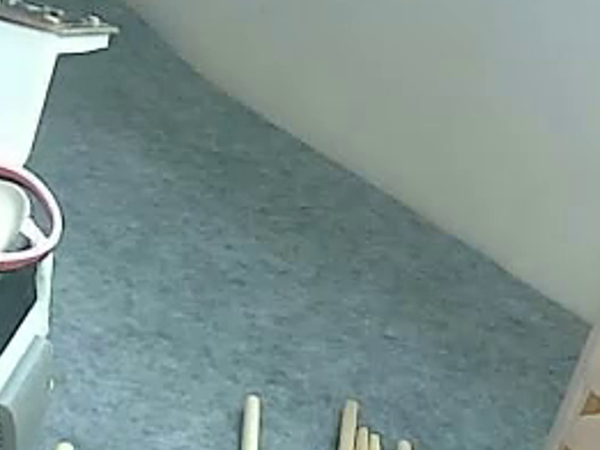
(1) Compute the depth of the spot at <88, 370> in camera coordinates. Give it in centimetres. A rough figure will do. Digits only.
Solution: 38
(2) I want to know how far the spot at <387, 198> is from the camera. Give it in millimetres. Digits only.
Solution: 592
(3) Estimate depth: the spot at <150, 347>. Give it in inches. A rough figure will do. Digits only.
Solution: 16
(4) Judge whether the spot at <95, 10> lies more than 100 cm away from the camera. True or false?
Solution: False
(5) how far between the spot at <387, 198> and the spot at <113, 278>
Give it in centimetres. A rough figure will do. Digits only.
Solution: 20
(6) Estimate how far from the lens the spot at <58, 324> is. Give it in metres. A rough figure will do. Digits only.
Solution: 0.40
